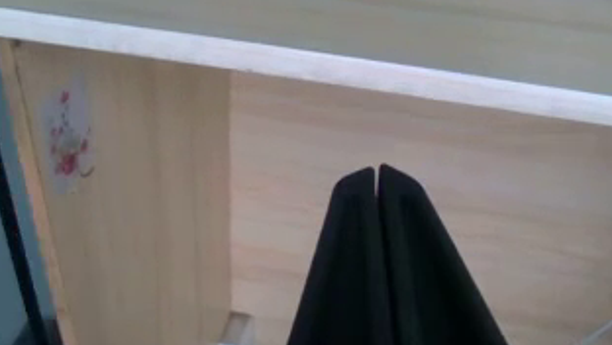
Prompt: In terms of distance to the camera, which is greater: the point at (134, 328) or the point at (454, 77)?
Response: the point at (134, 328)

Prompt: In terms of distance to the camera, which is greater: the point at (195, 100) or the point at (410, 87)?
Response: the point at (195, 100)

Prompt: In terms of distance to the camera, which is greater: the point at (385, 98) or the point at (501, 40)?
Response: the point at (385, 98)

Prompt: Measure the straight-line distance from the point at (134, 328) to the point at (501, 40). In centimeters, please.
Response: around 50.8 centimeters

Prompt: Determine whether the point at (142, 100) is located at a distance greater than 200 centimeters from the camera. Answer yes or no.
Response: no

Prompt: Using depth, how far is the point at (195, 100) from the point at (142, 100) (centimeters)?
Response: around 17.0 centimeters

